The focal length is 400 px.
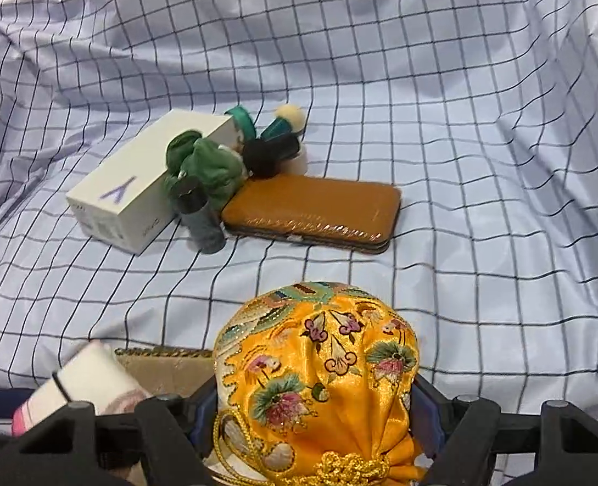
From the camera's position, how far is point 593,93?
254 mm

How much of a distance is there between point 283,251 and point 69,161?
0.381 m

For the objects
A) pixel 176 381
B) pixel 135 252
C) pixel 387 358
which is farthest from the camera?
pixel 135 252

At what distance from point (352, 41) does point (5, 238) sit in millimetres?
511

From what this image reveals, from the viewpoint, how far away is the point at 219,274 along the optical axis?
1.073 feet

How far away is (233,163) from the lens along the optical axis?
0.383 metres

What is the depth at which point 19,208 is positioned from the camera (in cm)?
45.9

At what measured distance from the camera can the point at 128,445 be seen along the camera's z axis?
0.079 metres

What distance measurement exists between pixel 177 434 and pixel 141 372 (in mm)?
253

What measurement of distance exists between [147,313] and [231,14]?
404mm

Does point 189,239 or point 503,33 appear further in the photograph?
point 503,33

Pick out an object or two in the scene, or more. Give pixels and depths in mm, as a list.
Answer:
- small dark cylinder (200,219): 341 mm
- white box (145,192): 361 mm
- green plush toy (200,165): 360 mm
- blue checked sheet (475,137): 440 mm
- brown case (310,214): 353 mm
- yellow embroidered drawstring pouch (316,357): 109 mm

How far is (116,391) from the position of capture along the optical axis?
175mm

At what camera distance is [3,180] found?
1.496 feet

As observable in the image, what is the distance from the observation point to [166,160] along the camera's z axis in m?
0.370

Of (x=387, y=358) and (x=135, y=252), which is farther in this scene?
(x=135, y=252)

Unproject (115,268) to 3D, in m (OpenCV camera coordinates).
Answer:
(-0.178, 0.022, 0.369)

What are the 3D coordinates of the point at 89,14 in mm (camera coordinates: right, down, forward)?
(-328, -362, 507)
